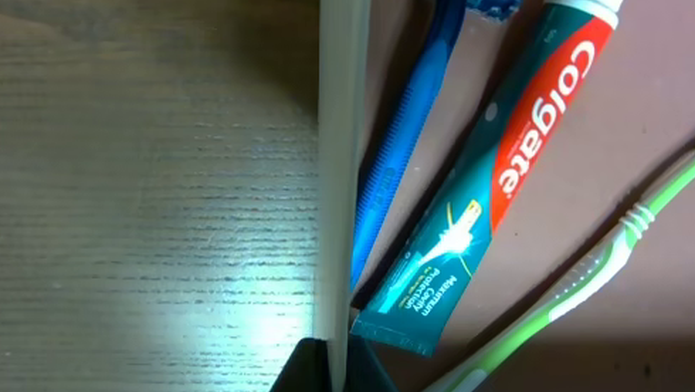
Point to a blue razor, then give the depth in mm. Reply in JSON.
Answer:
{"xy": [412, 110], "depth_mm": 145}

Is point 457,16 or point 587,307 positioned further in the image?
point 587,307

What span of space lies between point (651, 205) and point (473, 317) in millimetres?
76

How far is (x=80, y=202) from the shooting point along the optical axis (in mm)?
149

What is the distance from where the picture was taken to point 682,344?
0.195m

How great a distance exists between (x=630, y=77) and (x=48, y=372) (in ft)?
0.769

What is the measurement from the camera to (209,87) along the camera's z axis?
0.473ft

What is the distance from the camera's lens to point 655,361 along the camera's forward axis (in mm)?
197

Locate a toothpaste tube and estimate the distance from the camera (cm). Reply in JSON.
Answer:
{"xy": [505, 154], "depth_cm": 14.6}

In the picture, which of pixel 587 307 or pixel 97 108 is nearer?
pixel 97 108

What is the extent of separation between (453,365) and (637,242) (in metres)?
0.084

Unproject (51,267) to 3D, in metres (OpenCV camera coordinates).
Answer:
(-0.103, 0.025, 0.155)

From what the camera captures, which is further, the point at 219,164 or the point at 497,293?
the point at 497,293

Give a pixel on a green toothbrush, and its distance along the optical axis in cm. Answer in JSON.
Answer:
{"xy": [589, 281], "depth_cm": 17.5}

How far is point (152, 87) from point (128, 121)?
0.014 meters

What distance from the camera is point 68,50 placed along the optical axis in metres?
0.135

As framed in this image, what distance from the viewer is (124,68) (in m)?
0.139

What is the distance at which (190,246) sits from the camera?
0.521ft

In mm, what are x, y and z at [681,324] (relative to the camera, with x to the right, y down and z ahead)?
(136, 52, 193)

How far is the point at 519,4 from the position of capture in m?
0.147
